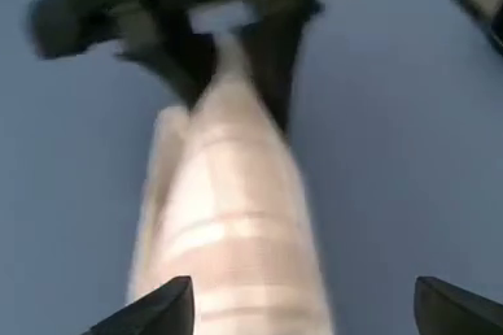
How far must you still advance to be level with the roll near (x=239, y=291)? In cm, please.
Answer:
~5.3 centimeters
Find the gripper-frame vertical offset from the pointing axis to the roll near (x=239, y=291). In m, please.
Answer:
Down 0.025 meters
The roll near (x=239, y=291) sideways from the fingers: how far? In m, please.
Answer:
Left 0.021 meters
